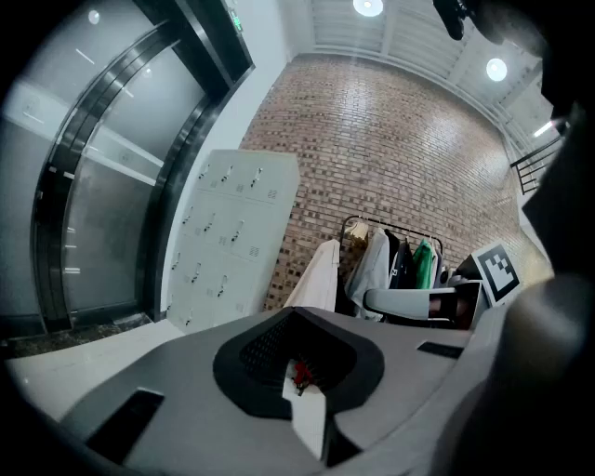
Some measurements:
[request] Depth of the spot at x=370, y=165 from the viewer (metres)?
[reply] Approx. 1.377 metres.
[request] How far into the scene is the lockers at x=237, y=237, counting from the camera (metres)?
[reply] Approx. 1.020 metres.
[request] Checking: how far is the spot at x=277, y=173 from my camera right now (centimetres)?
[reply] Approx. 104.2 centimetres.
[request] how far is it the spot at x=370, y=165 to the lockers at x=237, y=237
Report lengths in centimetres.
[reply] Approx. 156.6 centimetres.
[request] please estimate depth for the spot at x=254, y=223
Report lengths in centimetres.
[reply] Approx. 101.4 centimetres.
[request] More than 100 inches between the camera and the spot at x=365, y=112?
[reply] No.
